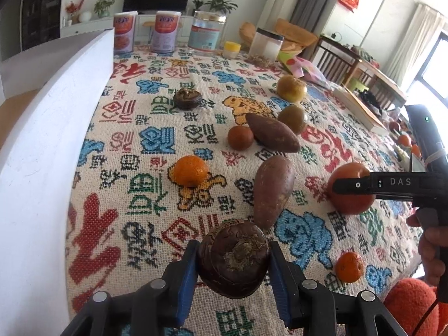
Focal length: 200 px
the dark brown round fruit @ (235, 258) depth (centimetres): 10
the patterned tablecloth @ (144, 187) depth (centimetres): 18
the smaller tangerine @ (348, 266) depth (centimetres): 17
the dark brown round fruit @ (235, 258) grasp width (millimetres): 41
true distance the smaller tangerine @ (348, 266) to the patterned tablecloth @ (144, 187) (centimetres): 22
